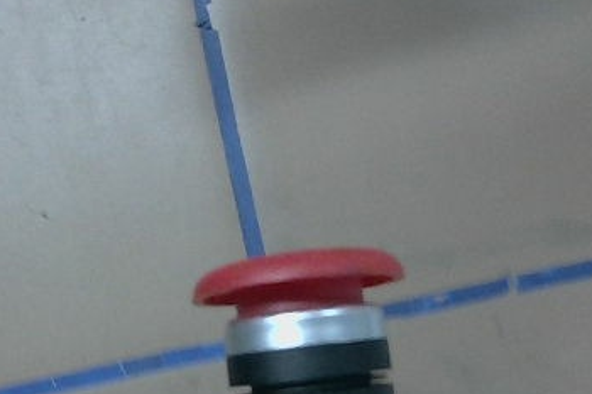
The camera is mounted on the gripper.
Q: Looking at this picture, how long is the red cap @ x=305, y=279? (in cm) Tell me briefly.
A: Estimated 3.7cm.
